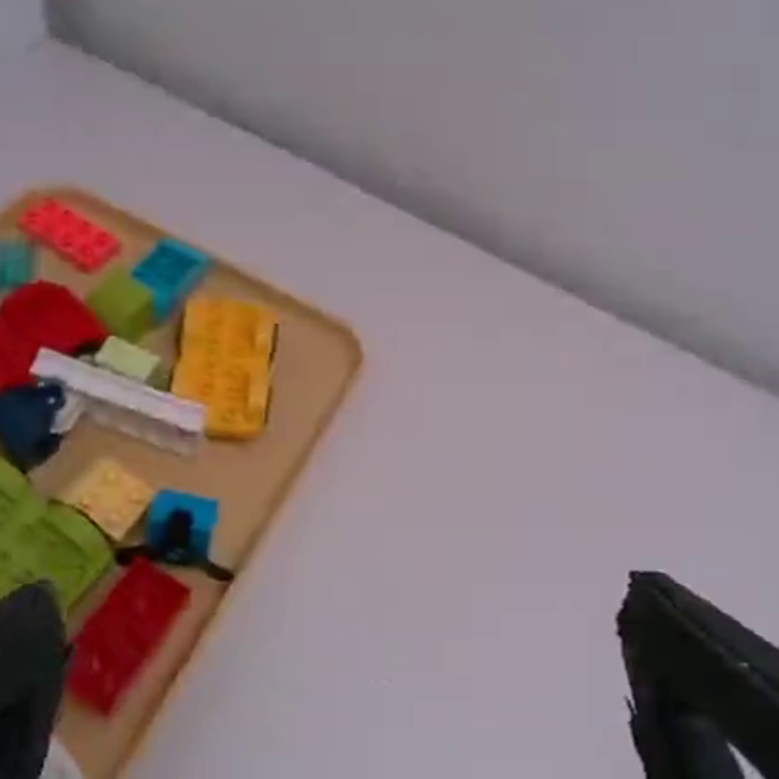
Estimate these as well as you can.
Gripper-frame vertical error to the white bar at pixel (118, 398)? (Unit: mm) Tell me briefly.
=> It's 112mm down.
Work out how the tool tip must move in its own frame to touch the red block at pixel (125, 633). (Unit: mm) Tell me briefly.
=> Go 100mm to the left, 182mm down and 164mm forward.
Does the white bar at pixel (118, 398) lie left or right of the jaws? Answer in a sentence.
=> Aligning the TCP with the white bar at pixel (118, 398) requires a shift to the left.
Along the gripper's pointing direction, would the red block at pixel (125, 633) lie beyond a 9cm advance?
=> yes
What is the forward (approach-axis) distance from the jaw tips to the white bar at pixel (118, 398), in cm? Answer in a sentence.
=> The along-axis distance from the fingertips to the white bar at pixel (118, 398) works out to 25.8cm.
